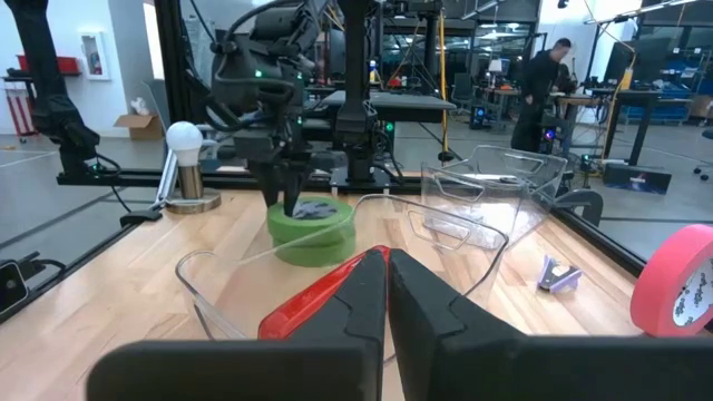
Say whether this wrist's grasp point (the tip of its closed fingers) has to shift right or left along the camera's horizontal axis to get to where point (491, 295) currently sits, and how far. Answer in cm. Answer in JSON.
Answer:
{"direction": "right", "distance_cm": 15.4}

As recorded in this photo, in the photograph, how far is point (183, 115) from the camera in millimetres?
707

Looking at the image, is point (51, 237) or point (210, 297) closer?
point (210, 297)

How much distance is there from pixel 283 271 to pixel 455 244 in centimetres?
26.1

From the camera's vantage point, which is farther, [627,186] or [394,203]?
[627,186]

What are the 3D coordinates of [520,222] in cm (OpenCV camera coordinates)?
(27.9, 3.2, 60.0)

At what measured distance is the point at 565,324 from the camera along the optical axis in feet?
1.244

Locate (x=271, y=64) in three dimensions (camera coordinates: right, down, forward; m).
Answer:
(-0.098, -0.167, 0.434)

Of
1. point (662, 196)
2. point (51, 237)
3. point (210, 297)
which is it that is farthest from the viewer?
point (662, 196)

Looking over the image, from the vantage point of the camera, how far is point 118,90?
506.4 cm

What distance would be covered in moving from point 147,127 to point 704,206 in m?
6.422

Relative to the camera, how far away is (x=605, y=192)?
363.1cm

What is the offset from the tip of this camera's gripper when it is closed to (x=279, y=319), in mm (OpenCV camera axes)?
(-69, 73, 176)

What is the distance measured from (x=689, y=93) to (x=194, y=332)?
263.41 inches

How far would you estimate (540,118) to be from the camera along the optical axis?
4340 mm

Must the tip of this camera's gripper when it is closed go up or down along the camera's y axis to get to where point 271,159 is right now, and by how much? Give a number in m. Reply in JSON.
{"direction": "up", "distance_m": 0.071}

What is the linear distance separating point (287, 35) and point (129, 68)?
5.868 meters

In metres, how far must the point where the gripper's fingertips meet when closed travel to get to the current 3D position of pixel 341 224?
0.372

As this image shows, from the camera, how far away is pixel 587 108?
4413 mm

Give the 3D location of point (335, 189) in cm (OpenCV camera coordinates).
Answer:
(-3.5, -2.7, 74.6)

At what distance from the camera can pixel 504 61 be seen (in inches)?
201.66

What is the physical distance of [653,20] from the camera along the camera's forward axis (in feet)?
15.080

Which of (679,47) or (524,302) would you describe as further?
(679,47)

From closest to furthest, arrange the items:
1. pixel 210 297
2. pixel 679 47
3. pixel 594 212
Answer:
pixel 210 297
pixel 594 212
pixel 679 47

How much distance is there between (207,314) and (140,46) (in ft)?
20.241

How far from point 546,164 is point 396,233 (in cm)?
31.9

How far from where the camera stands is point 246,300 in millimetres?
406
